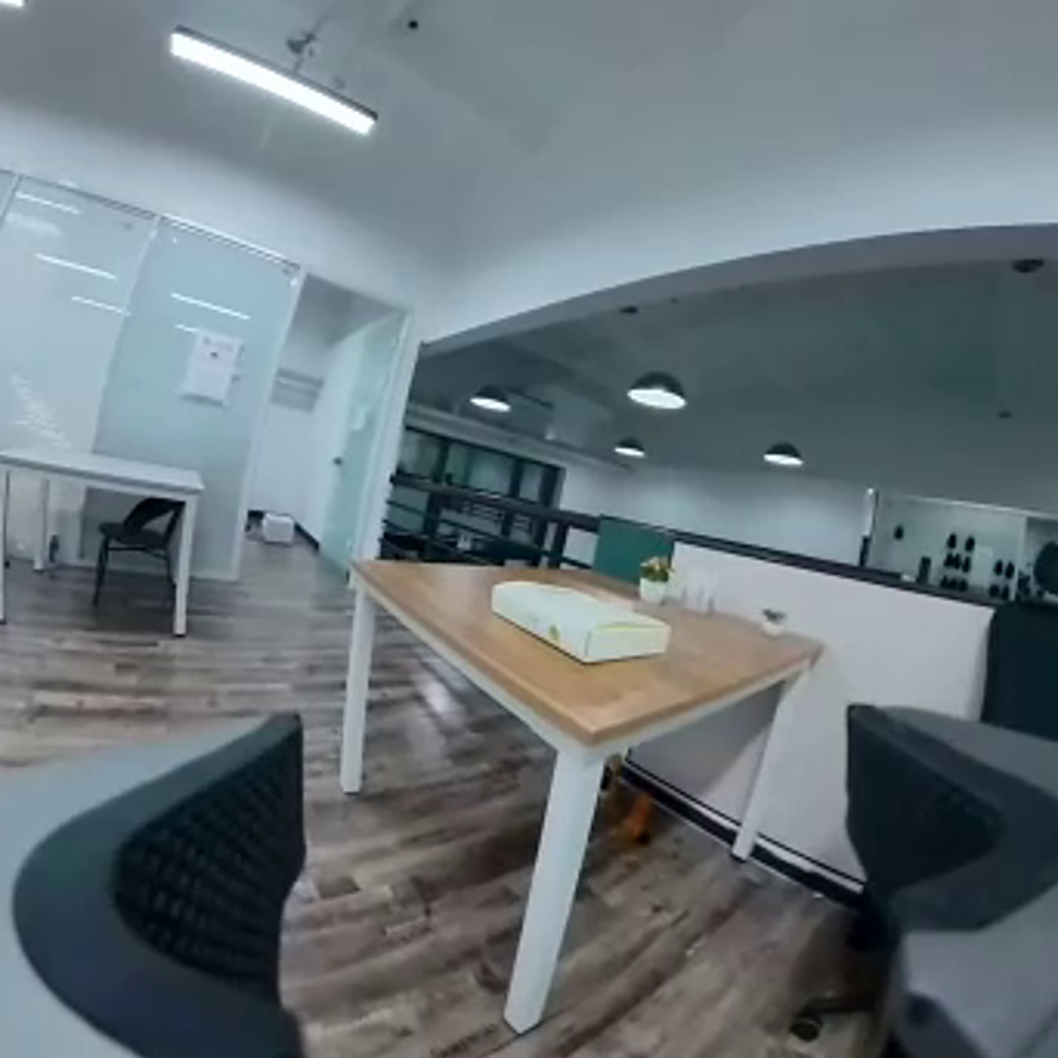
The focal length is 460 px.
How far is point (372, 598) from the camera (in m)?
1.250
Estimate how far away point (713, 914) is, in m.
1.001
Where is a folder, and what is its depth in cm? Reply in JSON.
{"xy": [583, 623], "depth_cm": 82.7}
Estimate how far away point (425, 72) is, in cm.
235.9
